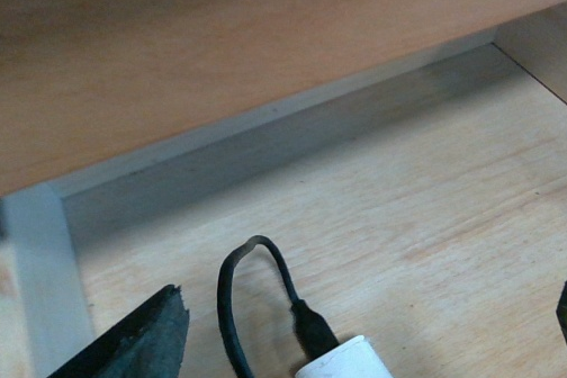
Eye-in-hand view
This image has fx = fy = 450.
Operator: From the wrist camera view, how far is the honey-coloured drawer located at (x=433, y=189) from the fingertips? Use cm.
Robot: 20.2
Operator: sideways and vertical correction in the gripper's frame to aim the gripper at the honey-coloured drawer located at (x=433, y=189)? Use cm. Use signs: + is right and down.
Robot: (6.3, 6.1)
